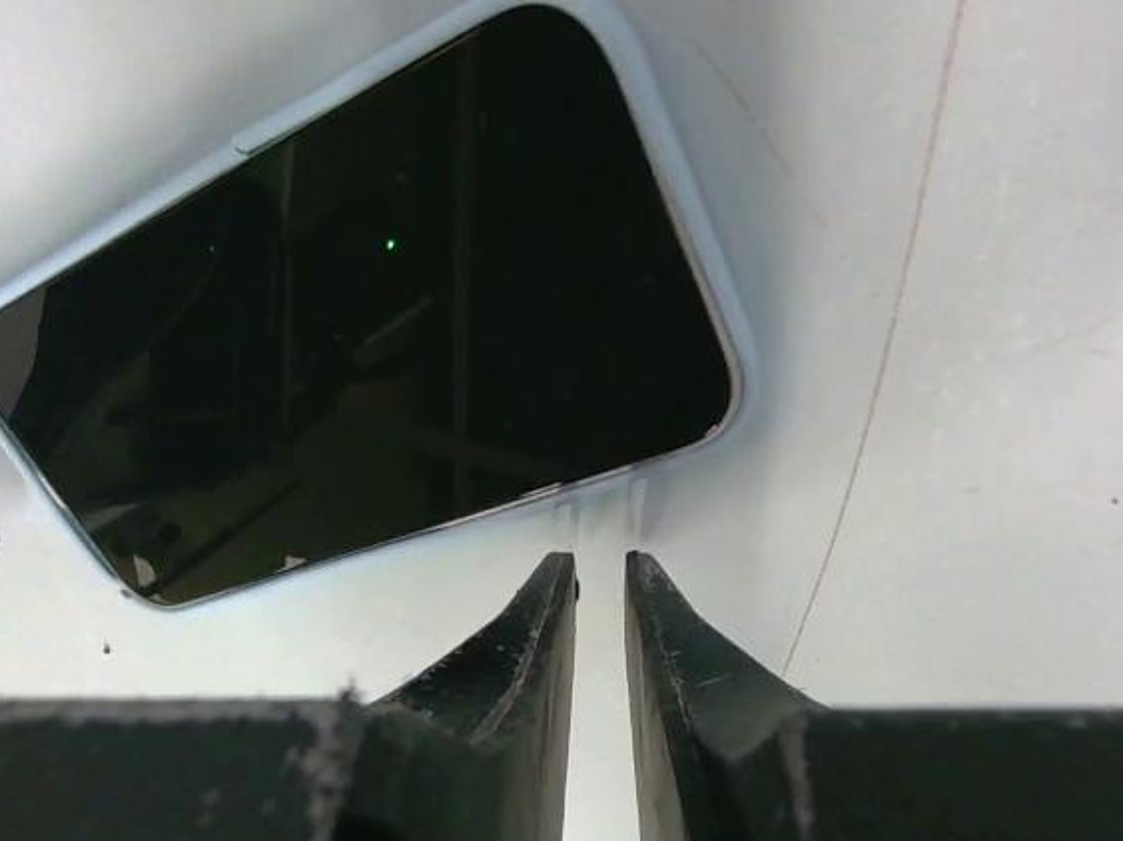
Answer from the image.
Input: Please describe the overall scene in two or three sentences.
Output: A phone with a dark, glossy screen and a pale blue edge rests on a whitish surface marked with a thin reddish-brown line and a few specks. Two dark, tapered gripper fingers extend into view from the bottom. A small green point of light is visible on the dark screen.
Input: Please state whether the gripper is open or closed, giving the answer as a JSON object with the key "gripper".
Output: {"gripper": "open"}
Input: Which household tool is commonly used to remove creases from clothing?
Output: A clothes iron
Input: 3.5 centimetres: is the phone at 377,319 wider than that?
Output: yes
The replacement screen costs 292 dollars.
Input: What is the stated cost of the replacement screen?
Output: The replacement screen costs 292 dollars.
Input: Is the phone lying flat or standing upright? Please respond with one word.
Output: Flat
